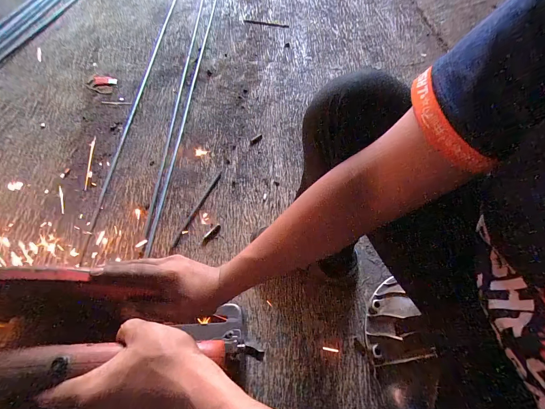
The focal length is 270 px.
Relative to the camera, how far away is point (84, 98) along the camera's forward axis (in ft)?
3.395

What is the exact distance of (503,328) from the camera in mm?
236

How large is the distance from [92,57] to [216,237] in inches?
42.87

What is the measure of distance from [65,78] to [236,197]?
3.099ft

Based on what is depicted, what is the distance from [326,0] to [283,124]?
999 mm

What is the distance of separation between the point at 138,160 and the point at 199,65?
1.687ft

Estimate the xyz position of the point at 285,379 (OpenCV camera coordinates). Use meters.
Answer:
(0.028, 0.374, 0.569)

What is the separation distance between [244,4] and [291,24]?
289mm

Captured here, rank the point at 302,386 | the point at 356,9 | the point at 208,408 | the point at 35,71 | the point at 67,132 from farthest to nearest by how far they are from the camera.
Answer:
the point at 356,9
the point at 35,71
the point at 67,132
the point at 302,386
the point at 208,408

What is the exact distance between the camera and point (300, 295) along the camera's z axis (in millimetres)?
661

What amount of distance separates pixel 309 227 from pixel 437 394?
0.419 m

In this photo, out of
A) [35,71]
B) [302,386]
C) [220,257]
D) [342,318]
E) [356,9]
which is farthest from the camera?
[356,9]

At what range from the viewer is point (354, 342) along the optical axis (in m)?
0.612

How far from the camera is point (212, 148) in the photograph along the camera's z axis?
2.948 feet

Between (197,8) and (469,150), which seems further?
(197,8)

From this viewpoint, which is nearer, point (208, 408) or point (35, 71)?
point (208, 408)

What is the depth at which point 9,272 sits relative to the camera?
26.4 centimetres

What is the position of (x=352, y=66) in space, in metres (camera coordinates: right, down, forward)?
(0.339, -0.586, 1.135)

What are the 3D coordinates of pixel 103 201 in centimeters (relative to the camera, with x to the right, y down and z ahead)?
(-50.1, -0.8, 79.0)

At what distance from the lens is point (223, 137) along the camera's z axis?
92.3 centimetres

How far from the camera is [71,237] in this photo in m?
0.733

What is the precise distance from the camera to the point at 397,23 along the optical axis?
1326 mm

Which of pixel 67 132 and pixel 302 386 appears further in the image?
pixel 67 132
